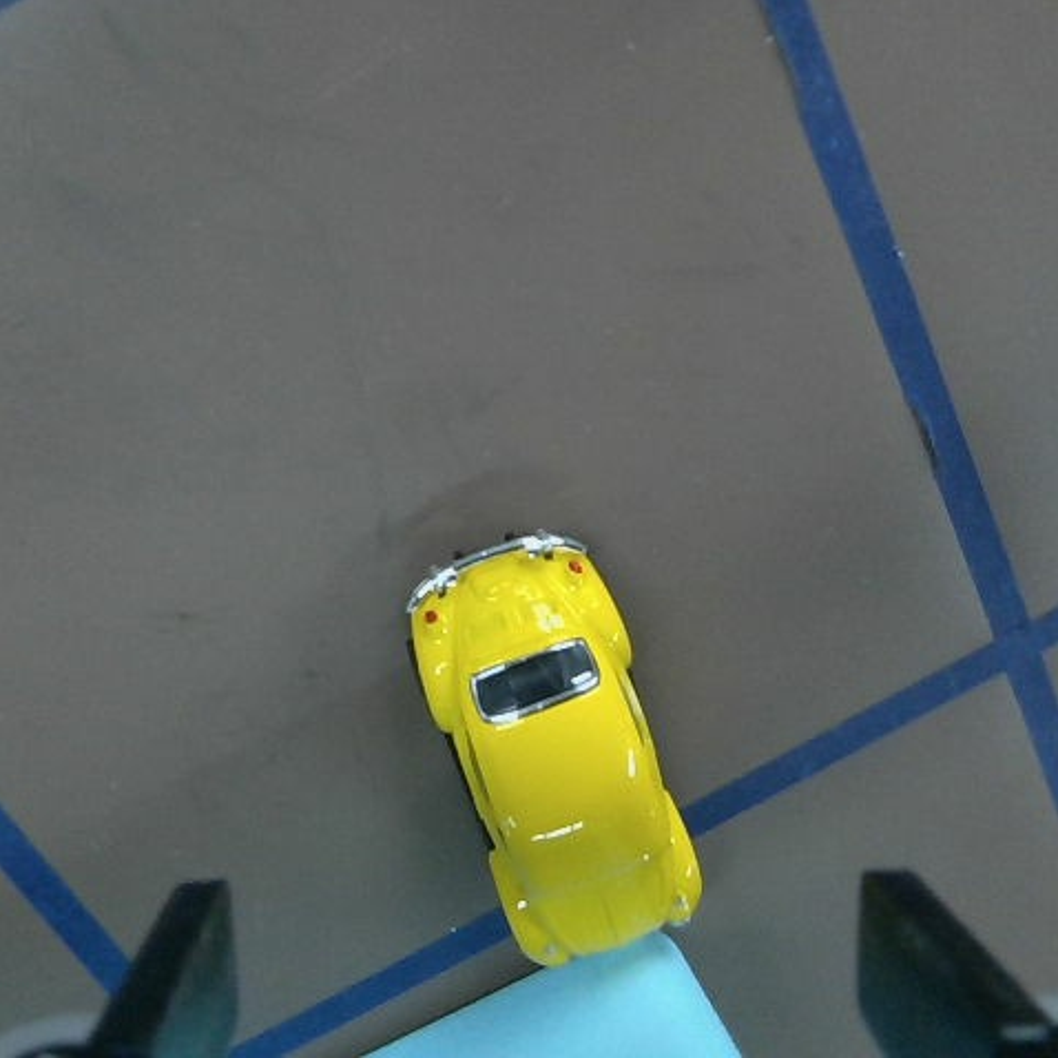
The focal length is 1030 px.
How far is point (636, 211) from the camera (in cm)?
21.5
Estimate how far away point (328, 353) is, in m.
0.217
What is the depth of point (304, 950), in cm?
26.2
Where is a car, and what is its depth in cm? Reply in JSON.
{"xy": [519, 647], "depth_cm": 21.0}
